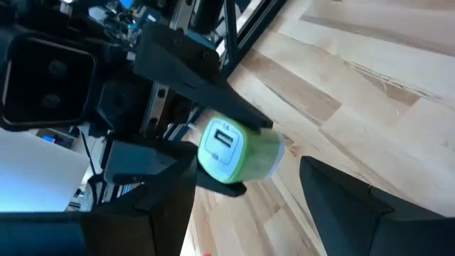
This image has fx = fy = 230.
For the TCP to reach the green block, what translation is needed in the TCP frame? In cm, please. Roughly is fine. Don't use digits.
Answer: left one centimetre; up one centimetre; back zero centimetres
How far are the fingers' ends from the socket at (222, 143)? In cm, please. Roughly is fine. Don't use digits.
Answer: two centimetres
